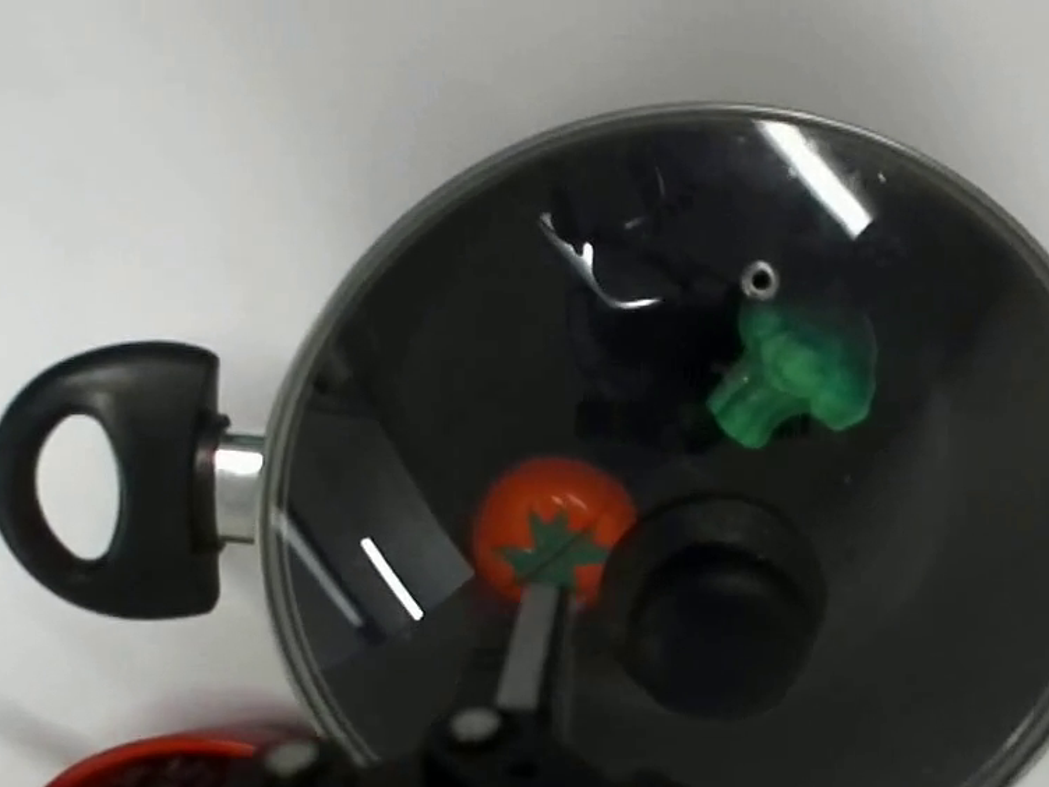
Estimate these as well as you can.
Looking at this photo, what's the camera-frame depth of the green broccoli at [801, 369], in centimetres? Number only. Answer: 33.8
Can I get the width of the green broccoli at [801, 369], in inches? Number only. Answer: 2.0
